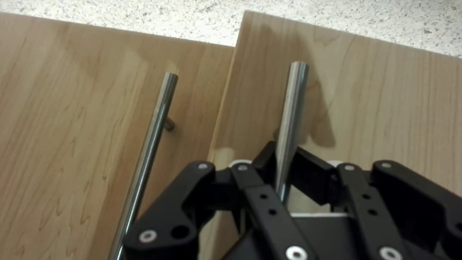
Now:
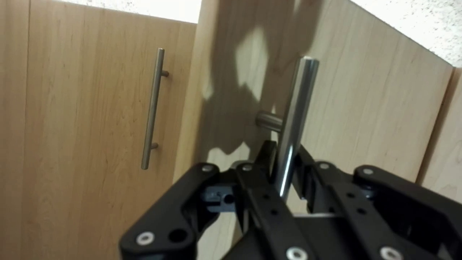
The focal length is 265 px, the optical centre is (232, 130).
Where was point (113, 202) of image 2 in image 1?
out of view
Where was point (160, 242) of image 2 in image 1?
on the gripper
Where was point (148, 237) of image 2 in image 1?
on the gripper
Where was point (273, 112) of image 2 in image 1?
moved
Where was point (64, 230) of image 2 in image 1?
out of view
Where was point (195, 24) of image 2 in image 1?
[231, 48]
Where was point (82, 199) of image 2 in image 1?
out of view
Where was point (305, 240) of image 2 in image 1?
on the gripper
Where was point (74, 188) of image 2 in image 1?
out of view
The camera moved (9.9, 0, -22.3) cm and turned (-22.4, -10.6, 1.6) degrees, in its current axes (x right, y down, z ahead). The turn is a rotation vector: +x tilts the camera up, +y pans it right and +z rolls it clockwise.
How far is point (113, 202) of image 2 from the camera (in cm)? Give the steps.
Same point in image 1: out of view, so can't triangulate
Estimated depth ≈ 52.4 cm
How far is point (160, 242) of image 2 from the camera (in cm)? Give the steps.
Same point in image 1: it moves with the camera, so can't triangulate
Estimated depth ≈ 8.2 cm
